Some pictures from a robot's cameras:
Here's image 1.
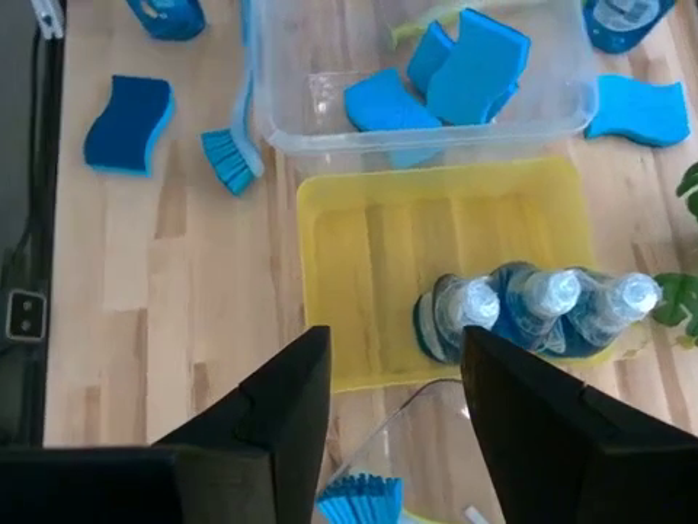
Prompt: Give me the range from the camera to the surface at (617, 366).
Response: It's roughly 44.2 centimeters from the lens.

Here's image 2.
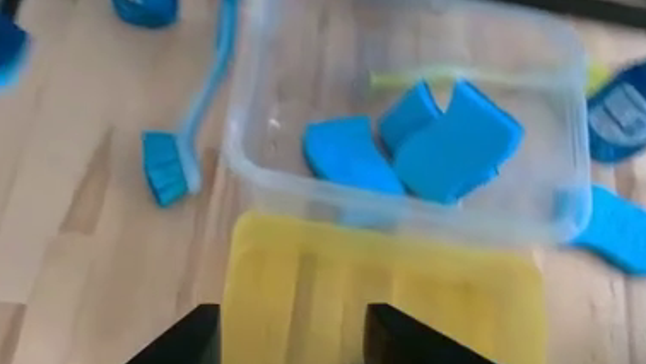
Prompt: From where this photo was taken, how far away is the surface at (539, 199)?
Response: I'd estimate 52.2 centimeters.

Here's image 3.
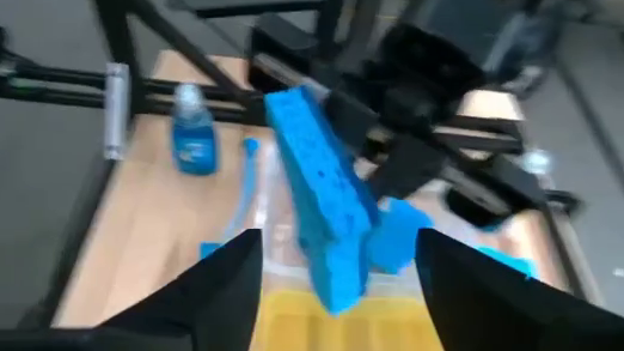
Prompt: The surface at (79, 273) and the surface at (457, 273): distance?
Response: That's roughly 55.9 centimeters.

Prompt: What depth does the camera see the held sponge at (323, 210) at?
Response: Its depth is about 11.6 centimeters.

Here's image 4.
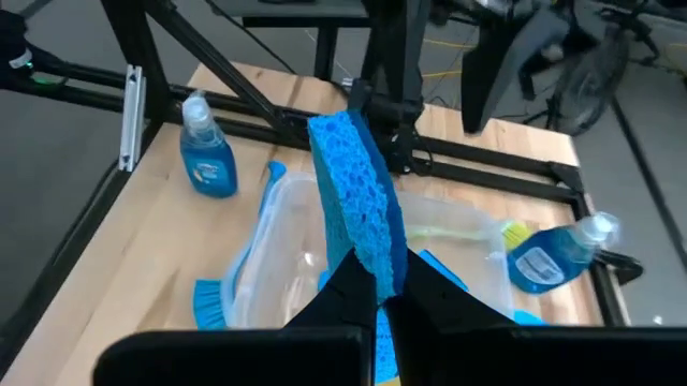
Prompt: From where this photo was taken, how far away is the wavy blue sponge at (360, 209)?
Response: It's about 8.8 centimeters away.

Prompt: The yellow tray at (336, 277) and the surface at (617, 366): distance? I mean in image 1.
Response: About 28.2 centimeters, straight-line.

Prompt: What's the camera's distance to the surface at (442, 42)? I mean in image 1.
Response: Estimated at 44.4 centimeters.

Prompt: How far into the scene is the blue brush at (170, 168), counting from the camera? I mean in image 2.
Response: Close to 47.2 centimeters.

